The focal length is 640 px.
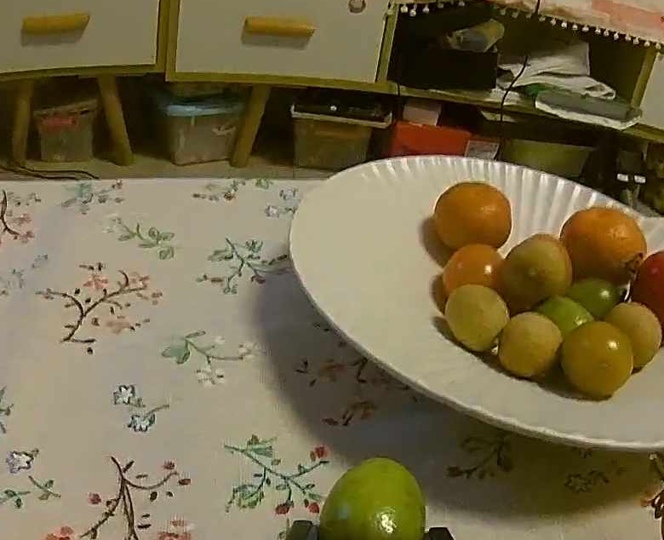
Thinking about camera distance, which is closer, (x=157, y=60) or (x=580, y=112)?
(x=157, y=60)

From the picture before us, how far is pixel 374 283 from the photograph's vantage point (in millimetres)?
262

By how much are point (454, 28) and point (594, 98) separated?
0.316 metres

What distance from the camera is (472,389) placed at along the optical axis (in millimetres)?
214

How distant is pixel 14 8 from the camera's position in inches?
37.33

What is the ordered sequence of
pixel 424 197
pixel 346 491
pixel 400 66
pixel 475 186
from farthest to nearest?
1. pixel 400 66
2. pixel 424 197
3. pixel 475 186
4. pixel 346 491

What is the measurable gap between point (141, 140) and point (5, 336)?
1.044 meters

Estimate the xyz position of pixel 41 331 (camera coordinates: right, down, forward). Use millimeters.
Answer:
(-119, 21, 240)

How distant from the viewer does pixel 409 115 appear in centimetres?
119.8

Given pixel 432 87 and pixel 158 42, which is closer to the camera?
pixel 158 42

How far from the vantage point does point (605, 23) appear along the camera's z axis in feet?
3.588

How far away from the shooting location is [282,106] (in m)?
1.206

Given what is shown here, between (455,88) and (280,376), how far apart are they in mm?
1014

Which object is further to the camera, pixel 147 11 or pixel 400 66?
pixel 400 66

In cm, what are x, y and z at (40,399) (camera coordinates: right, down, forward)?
(-10.7, 4.3, 21.1)

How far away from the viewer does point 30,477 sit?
7.14 inches

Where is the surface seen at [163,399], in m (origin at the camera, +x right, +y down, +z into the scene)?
(-0.061, 0.044, 0.218)

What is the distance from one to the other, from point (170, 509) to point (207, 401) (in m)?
0.048

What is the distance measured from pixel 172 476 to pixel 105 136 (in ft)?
3.645

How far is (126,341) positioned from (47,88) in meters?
1.029

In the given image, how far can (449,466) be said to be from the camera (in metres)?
0.209

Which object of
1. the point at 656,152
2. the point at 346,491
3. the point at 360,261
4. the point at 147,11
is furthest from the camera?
the point at 656,152

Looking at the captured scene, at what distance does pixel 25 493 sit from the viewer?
0.176 metres
